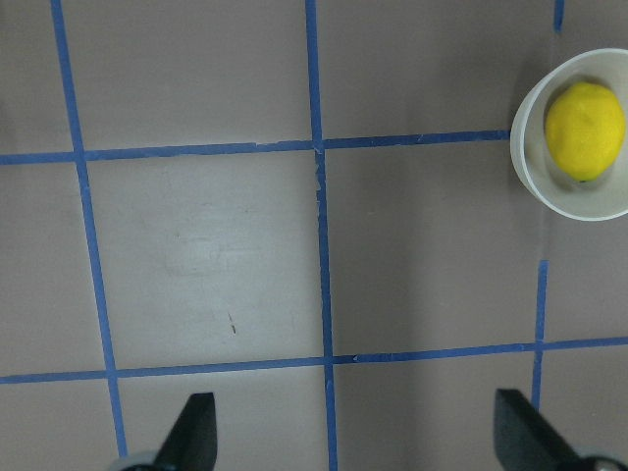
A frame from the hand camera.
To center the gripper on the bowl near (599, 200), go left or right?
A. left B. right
B. right
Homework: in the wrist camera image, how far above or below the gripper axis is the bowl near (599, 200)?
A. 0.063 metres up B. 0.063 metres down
A. 0.063 metres up
